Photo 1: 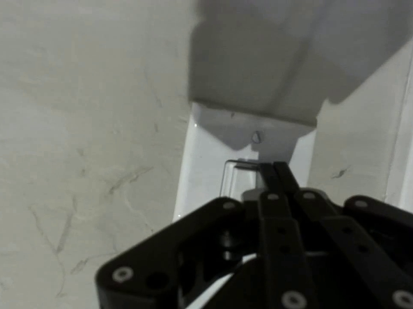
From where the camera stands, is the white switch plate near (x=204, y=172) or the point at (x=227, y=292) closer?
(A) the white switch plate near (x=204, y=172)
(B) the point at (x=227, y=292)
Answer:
B
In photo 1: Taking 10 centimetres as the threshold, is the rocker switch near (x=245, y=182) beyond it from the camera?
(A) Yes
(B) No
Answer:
A
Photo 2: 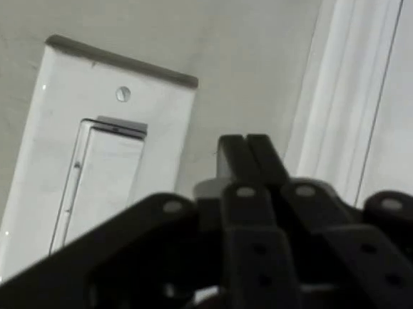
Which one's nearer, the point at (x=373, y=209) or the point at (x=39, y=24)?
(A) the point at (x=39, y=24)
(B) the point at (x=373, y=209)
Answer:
B
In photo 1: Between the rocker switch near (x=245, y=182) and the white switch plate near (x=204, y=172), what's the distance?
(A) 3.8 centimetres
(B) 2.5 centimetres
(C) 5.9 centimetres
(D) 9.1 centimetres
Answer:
B
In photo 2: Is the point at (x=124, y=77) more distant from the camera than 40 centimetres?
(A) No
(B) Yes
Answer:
A
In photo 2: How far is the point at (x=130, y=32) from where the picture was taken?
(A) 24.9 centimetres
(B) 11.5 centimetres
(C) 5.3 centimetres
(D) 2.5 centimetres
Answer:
A
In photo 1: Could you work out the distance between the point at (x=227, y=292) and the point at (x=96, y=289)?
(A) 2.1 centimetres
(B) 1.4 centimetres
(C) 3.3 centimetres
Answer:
C
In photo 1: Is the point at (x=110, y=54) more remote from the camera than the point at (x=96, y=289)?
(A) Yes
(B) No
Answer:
A
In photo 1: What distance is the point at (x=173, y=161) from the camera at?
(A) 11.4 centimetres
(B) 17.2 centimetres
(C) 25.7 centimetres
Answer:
B
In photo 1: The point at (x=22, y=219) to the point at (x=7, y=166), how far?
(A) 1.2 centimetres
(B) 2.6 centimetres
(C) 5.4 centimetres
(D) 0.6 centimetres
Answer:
B
